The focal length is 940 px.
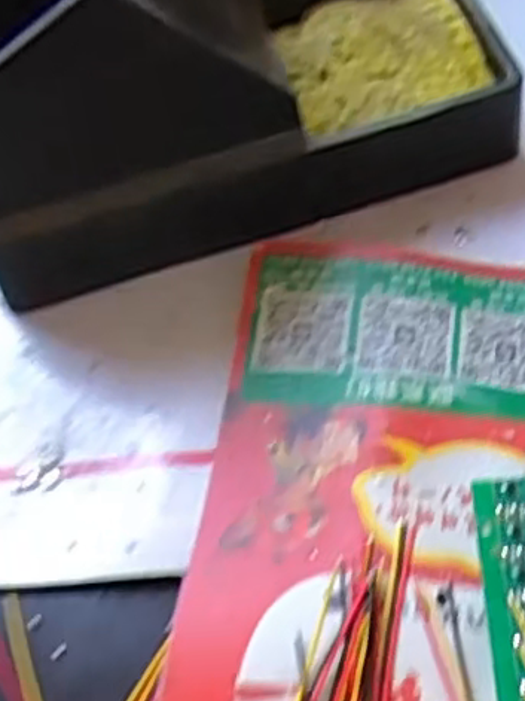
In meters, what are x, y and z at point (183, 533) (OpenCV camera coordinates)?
(-0.019, 0.044, 0.223)

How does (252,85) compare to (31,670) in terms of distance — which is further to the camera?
(252,85)

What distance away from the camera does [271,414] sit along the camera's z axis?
0.24 metres

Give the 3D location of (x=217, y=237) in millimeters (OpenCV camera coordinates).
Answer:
(-12, -30, 275)

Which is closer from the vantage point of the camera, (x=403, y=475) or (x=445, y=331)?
(x=403, y=475)

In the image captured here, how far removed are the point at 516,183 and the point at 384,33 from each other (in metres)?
0.06

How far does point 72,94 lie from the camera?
9.52 inches

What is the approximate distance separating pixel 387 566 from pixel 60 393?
0.10m

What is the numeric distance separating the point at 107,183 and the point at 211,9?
0.158 ft

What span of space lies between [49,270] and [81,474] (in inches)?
2.36

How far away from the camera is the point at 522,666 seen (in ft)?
0.61

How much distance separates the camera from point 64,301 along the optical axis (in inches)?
10.76

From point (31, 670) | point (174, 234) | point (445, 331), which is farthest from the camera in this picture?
point (174, 234)

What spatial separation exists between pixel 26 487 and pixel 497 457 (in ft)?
0.39

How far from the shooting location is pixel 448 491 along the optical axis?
0.22 m

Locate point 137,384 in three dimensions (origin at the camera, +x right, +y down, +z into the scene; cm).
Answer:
(-3.3, 1.0, 25.3)

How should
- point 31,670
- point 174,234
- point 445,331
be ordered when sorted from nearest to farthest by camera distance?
1. point 31,670
2. point 445,331
3. point 174,234

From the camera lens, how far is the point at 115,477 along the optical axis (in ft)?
0.78

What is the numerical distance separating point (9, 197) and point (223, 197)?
0.05m

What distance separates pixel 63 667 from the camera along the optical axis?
210 millimetres

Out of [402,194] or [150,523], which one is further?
[402,194]

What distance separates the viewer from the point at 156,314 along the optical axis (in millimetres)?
261

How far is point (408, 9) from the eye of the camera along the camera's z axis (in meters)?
0.30
